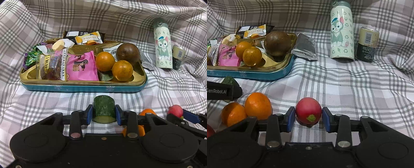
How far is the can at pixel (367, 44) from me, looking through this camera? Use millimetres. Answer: The camera is separated from the can at pixel (367, 44) by 285 millimeters.
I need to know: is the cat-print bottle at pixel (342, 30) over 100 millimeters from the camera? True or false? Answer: true
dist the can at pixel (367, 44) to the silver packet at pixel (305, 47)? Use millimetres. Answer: The distance from the can at pixel (367, 44) to the silver packet at pixel (305, 47) is 166 millimeters.
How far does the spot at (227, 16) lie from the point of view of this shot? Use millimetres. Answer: The estimated depth of the spot at (227, 16) from the camera is 328 millimeters.
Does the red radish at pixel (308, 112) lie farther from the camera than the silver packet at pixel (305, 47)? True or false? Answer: false
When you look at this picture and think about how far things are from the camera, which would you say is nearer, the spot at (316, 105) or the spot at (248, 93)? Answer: Between the spot at (316, 105) and the spot at (248, 93), the one closer to the camera is the spot at (316, 105).
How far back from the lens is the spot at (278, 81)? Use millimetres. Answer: Looking through the camera, the spot at (278, 81) is about 214 millimeters away.
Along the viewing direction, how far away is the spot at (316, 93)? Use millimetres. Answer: Looking through the camera, the spot at (316, 93) is about 216 millimeters away.
